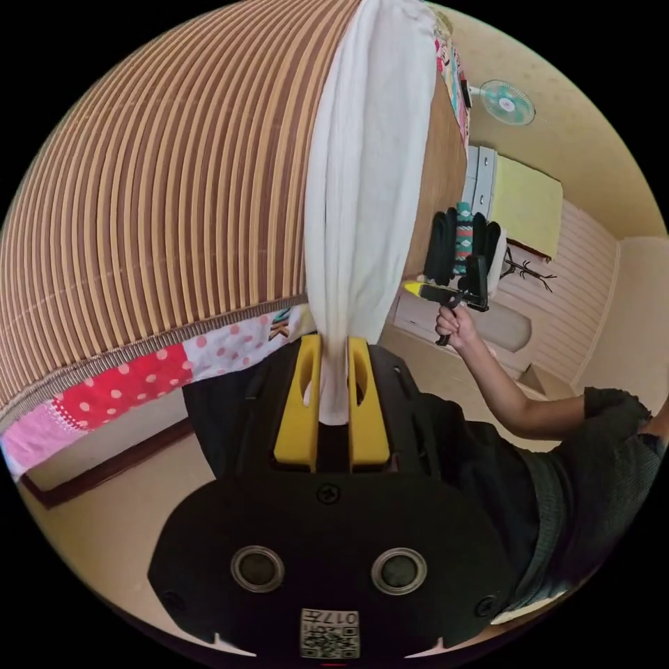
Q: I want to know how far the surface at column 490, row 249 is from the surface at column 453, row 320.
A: About 70.6 centimeters
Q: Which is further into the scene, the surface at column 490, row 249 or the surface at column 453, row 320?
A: The surface at column 490, row 249
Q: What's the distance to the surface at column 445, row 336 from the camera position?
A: About 40.8 centimeters
